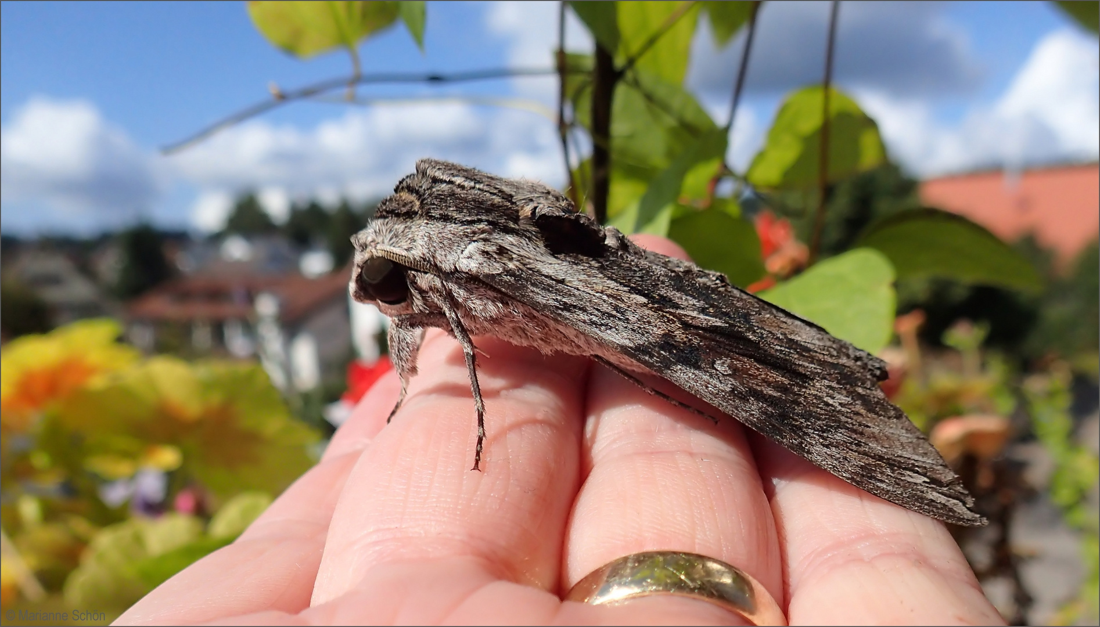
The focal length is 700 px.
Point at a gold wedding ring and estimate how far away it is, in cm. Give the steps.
Pixel: (680, 584)
Edge pixels: (577, 582), (775, 600)
Size in the image = sqrt((775 - 577)**2 + (600 - 582)**2) = 199 px
Real size ~ 2.0 cm
Distance from the camera = focal length * real size / size in the image = 700 * 2.0 / 199 = 7.0 cm
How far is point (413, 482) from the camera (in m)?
0.078
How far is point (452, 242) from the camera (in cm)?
9.7
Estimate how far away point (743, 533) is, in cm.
8.0
